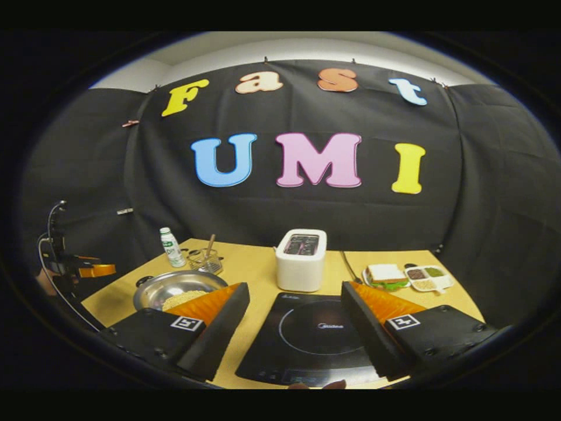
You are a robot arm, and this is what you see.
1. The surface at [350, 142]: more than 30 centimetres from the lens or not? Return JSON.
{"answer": true}
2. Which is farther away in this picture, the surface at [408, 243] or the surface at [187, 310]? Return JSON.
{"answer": "surface at [408, 243]"}
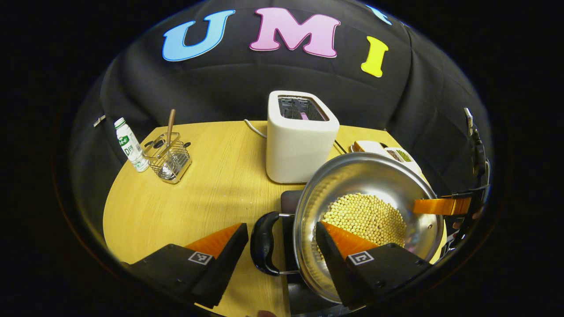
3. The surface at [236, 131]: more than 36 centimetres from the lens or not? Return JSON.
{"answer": true}
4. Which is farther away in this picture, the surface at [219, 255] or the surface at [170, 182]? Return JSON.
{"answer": "surface at [170, 182]"}
